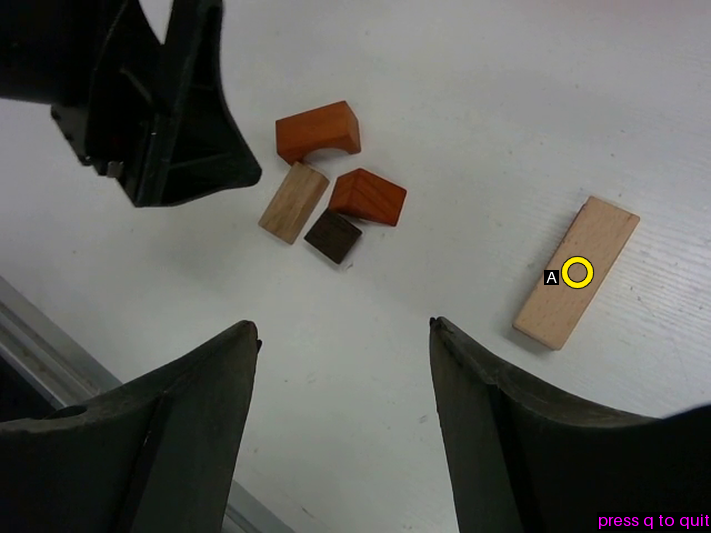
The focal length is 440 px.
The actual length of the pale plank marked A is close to 3.5 inches.
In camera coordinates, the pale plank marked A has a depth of 9.8 inches.
